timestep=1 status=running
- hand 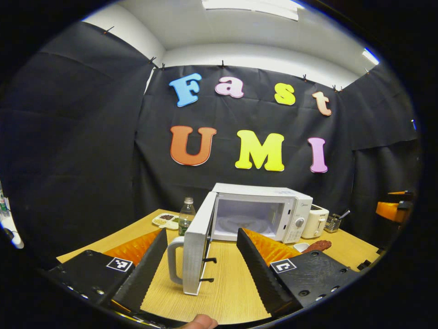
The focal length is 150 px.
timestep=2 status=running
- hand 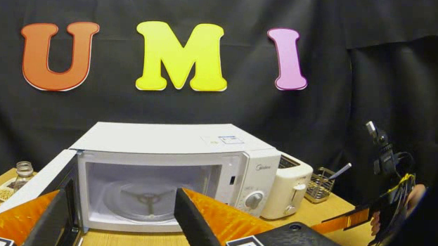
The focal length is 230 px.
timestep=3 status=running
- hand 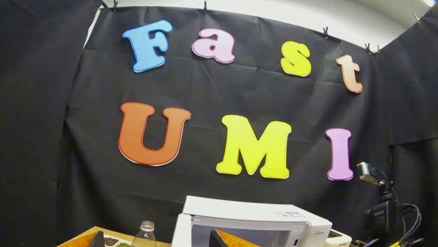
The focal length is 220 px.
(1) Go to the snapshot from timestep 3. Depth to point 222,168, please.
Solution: 894 millimetres.
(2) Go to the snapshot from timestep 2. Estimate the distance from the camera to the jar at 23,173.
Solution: 250 millimetres.
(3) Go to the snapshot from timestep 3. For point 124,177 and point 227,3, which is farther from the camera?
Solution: Point 227,3.
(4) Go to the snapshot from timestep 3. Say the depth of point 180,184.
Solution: 839 millimetres.
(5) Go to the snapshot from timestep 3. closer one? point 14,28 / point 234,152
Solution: Point 14,28.
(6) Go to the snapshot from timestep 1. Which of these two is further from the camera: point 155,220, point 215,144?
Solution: Point 215,144.
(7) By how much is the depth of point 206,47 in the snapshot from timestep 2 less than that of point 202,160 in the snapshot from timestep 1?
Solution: 122 millimetres.
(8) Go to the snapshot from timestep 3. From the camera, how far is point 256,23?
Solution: 1143 millimetres.
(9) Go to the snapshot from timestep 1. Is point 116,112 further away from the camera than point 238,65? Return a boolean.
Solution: False
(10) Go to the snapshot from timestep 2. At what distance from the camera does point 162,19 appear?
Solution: 731 millimetres.
